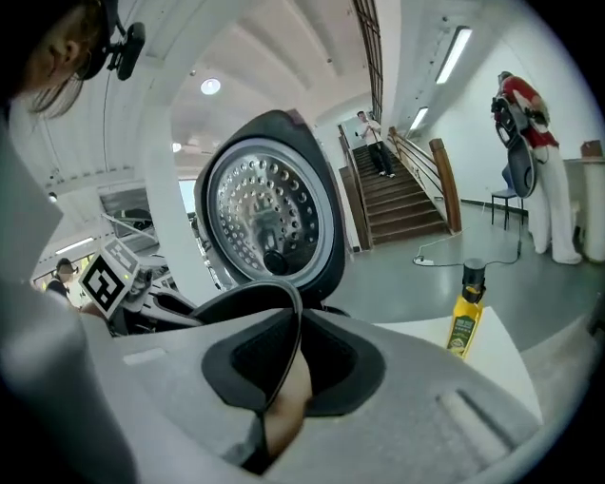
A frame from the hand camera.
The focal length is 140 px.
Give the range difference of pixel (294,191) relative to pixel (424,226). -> -162.0 centimetres.
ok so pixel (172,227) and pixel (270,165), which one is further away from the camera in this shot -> Pixel (172,227).
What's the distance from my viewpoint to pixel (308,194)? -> 15.9 centimetres.
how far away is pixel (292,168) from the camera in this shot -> 14.9 centimetres.
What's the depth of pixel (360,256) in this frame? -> 204.2 centimetres.
